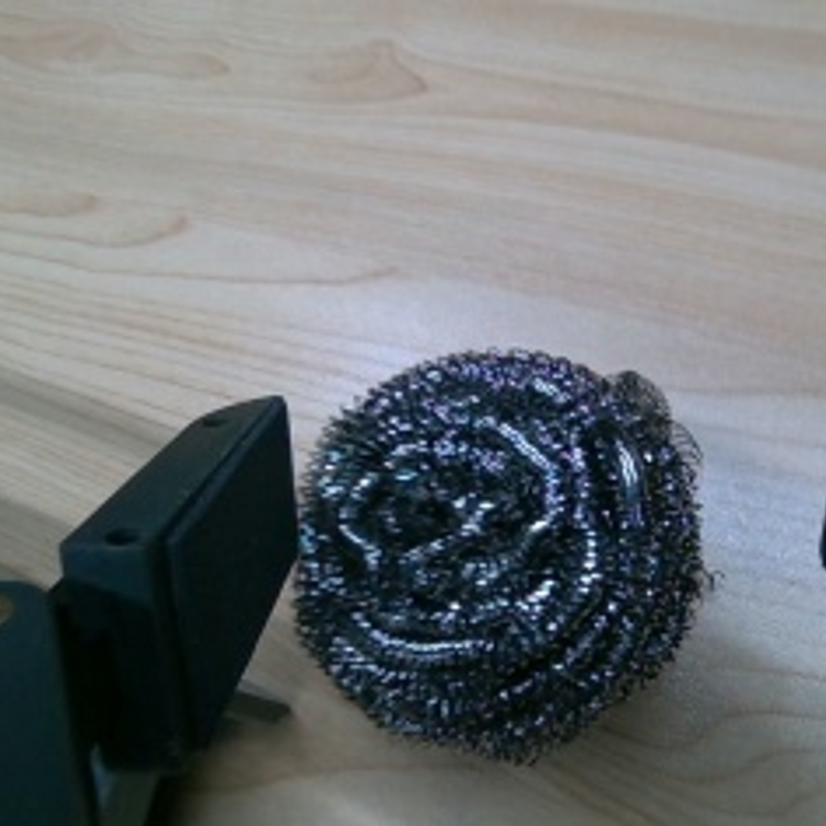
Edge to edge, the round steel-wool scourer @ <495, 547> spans 5.7 cm.
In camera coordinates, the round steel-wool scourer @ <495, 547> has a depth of 10.6 cm.
